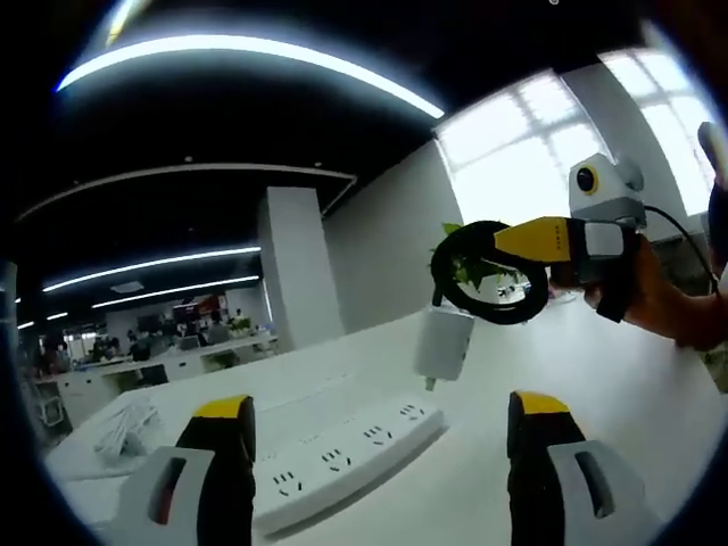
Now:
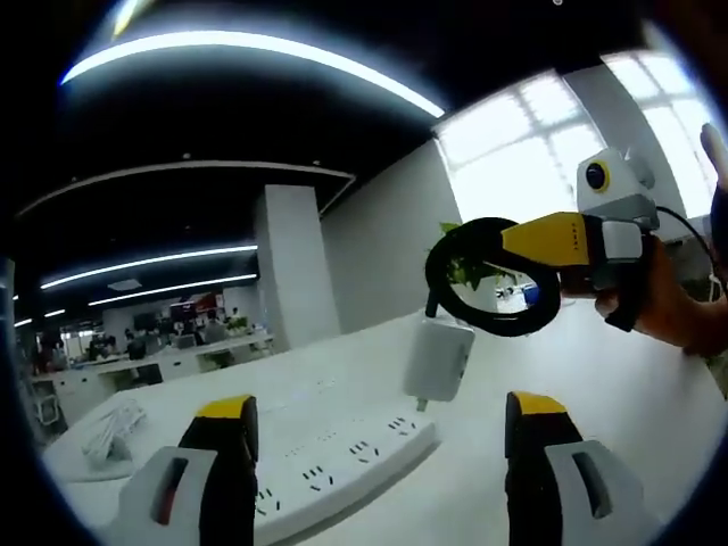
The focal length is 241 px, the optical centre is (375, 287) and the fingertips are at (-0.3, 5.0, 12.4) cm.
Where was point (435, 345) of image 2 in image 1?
[440, 330]
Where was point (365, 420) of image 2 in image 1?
[377, 408]
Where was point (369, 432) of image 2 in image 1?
[381, 418]
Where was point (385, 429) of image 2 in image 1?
[396, 415]
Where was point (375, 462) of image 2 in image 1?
[388, 444]
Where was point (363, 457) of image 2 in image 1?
[377, 440]
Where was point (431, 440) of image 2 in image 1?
[439, 425]
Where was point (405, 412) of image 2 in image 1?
[414, 399]
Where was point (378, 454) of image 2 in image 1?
[391, 437]
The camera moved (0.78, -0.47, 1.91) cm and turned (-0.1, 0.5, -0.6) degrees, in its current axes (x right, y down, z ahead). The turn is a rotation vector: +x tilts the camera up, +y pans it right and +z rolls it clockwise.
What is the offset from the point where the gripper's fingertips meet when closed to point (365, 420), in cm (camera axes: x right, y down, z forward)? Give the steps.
Match in image 1: (377, 408)
Lens distortion: too large to triangulate
Estimated depth ≈ 20.3 cm
Right of the camera ≈ -0.9 cm
Down from the camera ≈ 12.5 cm
From the fingertips = (right, down, depth) − fingertips = (-0.9, 12.5, 20.3) − (-0.3, 5.0, 12.4) = (-0.6, 7.5, 7.9) cm
Would the fingertips close on that exact spot? no
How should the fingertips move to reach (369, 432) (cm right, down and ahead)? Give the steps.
Match in image 1: (381, 418)
Lens distortion: too large to triangulate
Estimated depth ≈ 18.2 cm
Right of the camera ≈ -0.6 cm
Down from the camera ≈ 12.6 cm
From the fingertips = (right, down, depth) − fingertips = (-0.6, 12.6, 18.2) − (-0.3, 5.0, 12.4) = (-0.3, 7.6, 5.8) cm
Would the fingertips close on that exact spot? no
